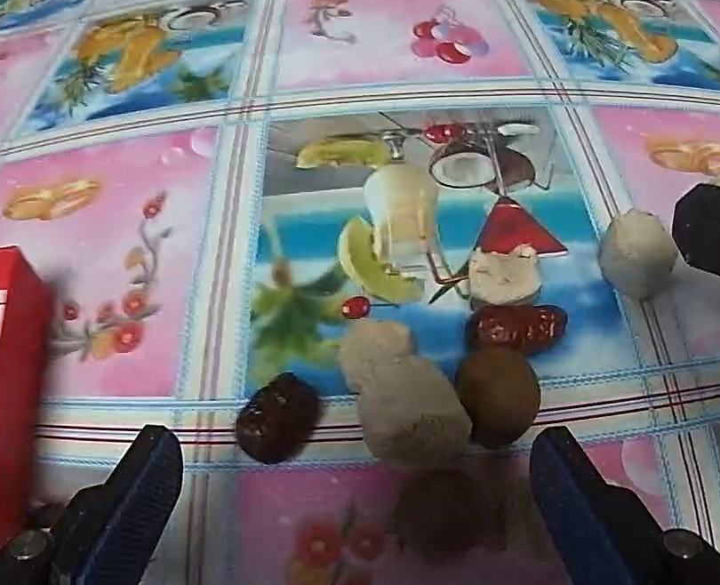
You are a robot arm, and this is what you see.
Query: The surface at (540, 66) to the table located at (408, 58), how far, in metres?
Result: approximately 0.066 m
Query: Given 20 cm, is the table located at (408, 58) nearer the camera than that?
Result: no
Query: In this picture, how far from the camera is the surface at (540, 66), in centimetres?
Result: approximately 24.4 cm
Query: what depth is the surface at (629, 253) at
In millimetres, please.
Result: approximately 161 mm
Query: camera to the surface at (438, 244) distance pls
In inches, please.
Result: approximately 7.4 in
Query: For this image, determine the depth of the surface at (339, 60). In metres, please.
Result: approximately 0.255 m
